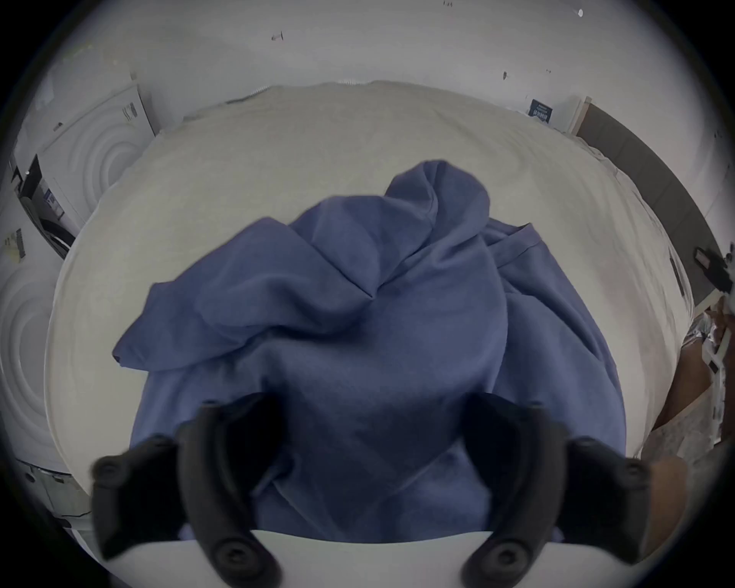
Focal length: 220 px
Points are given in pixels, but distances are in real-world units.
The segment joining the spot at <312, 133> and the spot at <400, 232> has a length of 24.7 cm.
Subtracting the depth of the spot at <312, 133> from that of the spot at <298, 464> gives -16.1 cm.
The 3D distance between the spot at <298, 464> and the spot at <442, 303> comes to 10.6 cm.
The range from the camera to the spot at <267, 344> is 9.8 cm.
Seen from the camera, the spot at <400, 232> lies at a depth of 11.1 cm.
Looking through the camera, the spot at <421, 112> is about 31.2 cm away.
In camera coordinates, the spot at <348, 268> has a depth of 10.3 cm.
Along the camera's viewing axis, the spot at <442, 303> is 10.3 cm out.
